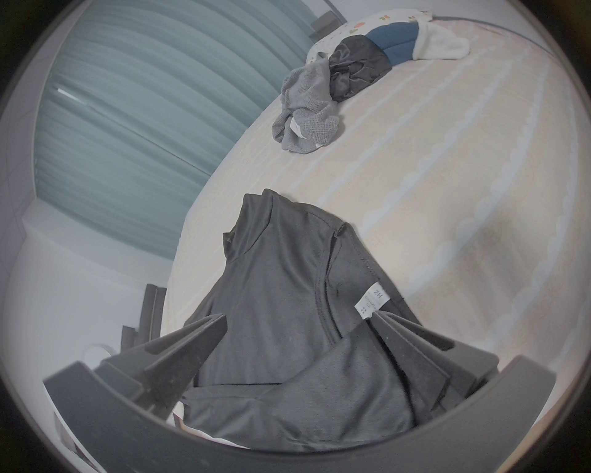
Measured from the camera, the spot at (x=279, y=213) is 0.24m away.
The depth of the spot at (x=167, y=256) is 1.99m.
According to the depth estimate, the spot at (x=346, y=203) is 0.19m from the camera.
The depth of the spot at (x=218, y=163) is 1.35m.
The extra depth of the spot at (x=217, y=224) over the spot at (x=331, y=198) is 0.30m.
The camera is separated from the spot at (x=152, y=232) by 1.60m.
